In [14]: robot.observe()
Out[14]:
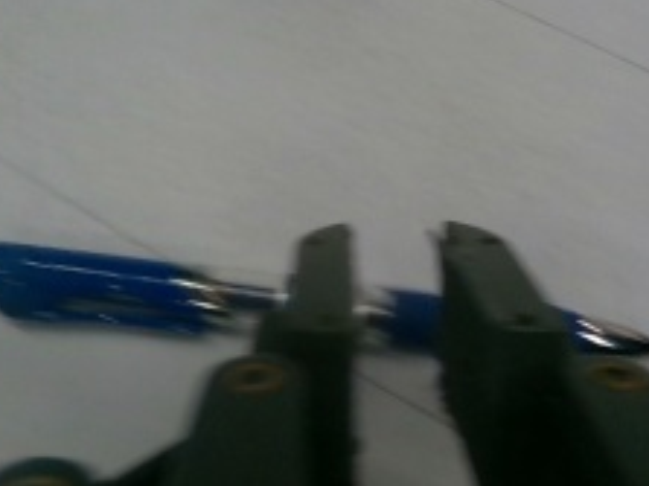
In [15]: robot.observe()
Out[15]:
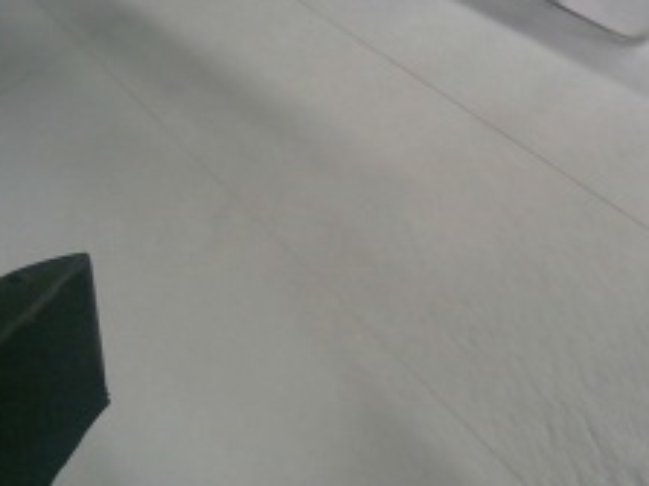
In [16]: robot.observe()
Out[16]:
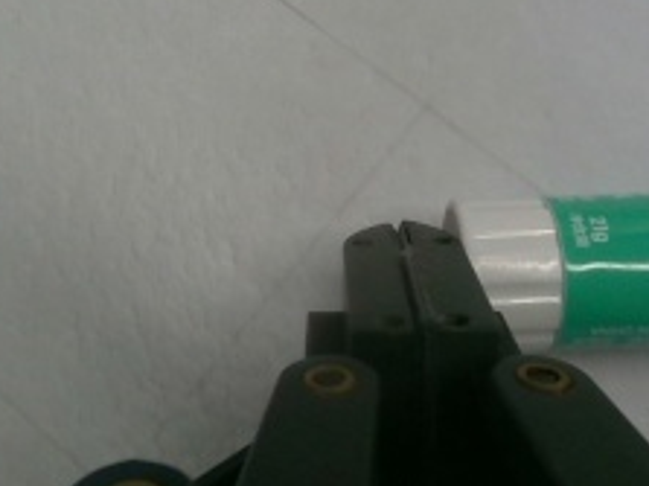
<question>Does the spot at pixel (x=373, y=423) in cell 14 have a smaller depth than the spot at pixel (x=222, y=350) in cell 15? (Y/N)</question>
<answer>Y</answer>
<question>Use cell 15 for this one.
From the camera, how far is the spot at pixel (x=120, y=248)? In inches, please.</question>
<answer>9.8 in</answer>
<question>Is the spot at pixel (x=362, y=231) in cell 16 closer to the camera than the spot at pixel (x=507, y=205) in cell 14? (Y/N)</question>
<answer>Y</answer>
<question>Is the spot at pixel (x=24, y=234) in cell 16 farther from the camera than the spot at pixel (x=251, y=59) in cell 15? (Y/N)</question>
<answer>N</answer>
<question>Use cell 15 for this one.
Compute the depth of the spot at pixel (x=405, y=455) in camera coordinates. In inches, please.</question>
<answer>7.4 in</answer>
